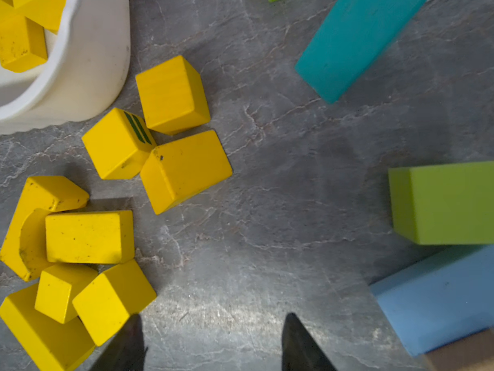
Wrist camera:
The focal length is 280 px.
[request] For alignment with the light blue block at [461, 293], is a rightward move of the end effector required? (yes/no)
[reply] Yes
